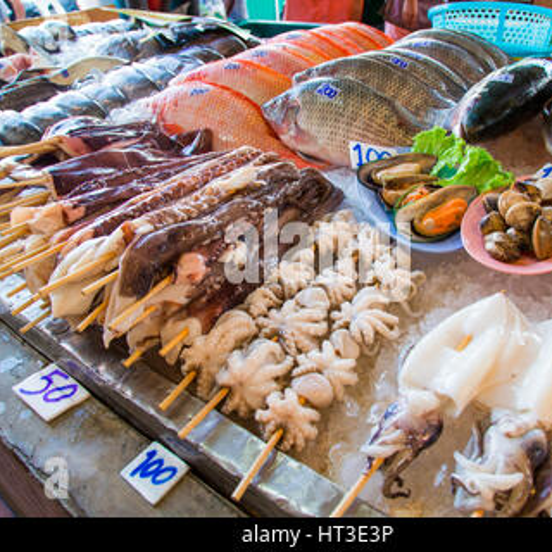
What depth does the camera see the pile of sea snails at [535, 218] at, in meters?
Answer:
0.465 m
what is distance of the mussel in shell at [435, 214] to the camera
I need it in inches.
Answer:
19.8 in
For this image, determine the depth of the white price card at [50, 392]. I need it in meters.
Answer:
0.467 m
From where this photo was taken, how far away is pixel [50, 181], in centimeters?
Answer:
58.2 cm
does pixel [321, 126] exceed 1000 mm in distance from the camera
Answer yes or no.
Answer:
no
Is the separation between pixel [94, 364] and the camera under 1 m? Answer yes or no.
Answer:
yes
